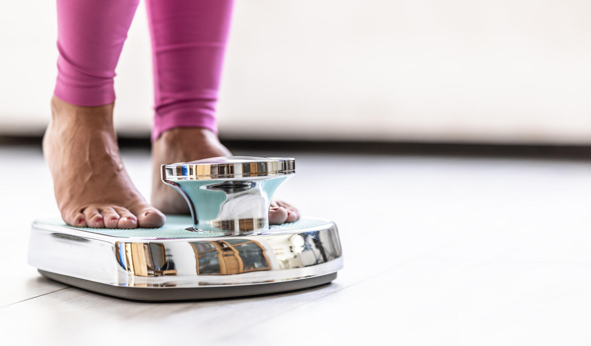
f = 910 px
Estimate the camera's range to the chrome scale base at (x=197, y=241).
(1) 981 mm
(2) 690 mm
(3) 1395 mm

1

